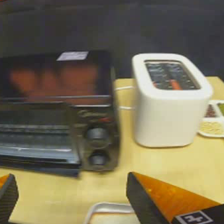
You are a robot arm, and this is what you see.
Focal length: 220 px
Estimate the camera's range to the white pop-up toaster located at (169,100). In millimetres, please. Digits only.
333
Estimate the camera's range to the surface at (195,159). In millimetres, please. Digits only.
395
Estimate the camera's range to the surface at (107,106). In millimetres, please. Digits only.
267
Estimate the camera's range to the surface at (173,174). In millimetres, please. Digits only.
370
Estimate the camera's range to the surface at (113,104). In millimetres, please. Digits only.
272
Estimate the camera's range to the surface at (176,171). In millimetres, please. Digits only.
374
